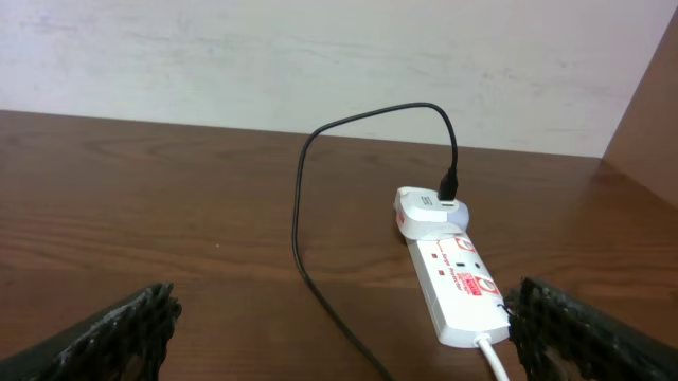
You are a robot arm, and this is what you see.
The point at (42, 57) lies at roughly 21 inches from the camera.
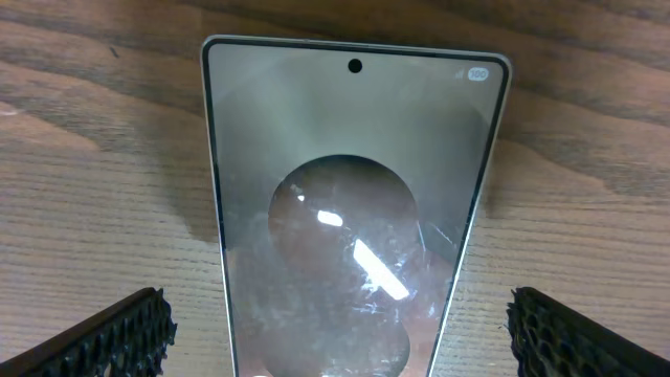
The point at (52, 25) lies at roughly 3 inches from the camera.
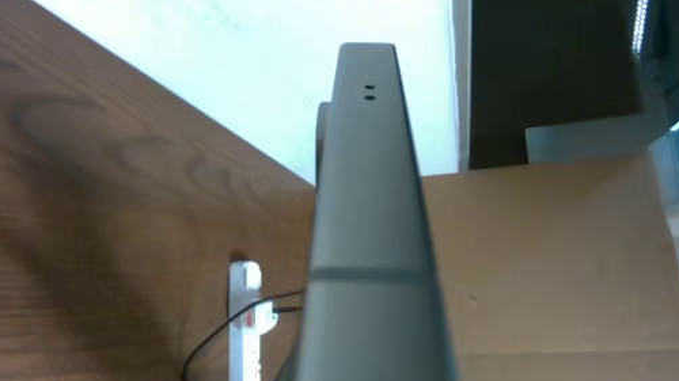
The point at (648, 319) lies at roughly 33 inches from the camera.
